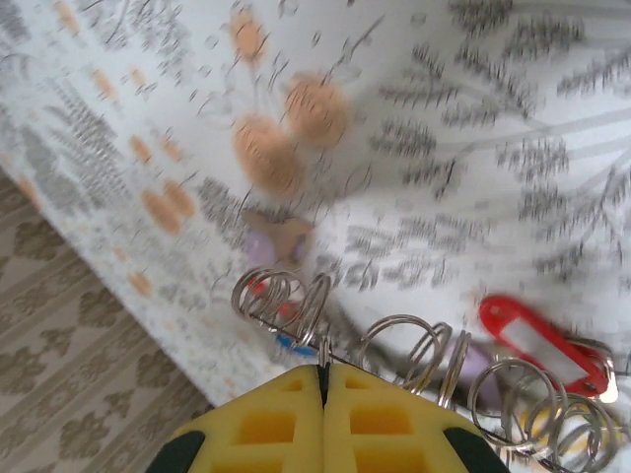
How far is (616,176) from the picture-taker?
3.92 inches

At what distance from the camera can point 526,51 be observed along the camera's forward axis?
0.095m

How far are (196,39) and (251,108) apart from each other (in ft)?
0.117

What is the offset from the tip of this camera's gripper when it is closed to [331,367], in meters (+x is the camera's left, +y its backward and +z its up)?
(-0.002, 0.007, 0.006)

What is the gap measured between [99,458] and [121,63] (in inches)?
24.90

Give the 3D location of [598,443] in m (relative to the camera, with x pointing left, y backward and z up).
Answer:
(-0.113, -0.154, -0.084)

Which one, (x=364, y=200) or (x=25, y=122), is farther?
(x=25, y=122)

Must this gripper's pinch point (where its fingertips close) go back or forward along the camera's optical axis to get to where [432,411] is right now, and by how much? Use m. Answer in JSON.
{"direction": "back", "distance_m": 0.026}

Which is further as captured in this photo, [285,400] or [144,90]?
[144,90]

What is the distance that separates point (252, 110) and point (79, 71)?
146 mm

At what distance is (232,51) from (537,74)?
0.111 meters

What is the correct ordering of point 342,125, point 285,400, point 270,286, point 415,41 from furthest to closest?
point 270,286, point 342,125, point 415,41, point 285,400

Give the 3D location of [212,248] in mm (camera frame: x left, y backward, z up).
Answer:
(75, -273, -9)

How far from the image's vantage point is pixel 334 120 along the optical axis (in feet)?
0.469

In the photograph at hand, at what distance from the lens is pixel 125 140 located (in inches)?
9.97

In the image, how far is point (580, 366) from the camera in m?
0.136

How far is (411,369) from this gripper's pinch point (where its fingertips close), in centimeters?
13.1

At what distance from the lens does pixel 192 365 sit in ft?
1.792

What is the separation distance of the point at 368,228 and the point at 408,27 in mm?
81

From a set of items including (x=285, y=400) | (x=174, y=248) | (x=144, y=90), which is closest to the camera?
(x=285, y=400)

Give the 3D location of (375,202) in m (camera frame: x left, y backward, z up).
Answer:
(-0.023, -0.155, 0.014)

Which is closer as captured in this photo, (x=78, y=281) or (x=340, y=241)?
(x=340, y=241)

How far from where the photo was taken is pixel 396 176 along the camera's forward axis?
141 millimetres

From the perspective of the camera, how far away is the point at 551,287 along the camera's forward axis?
0.130 m

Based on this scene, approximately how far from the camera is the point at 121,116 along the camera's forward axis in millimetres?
237

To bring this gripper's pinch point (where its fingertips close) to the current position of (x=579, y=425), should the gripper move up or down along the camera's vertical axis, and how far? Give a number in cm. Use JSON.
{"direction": "down", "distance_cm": 4.2}

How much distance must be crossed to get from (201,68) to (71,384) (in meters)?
0.615
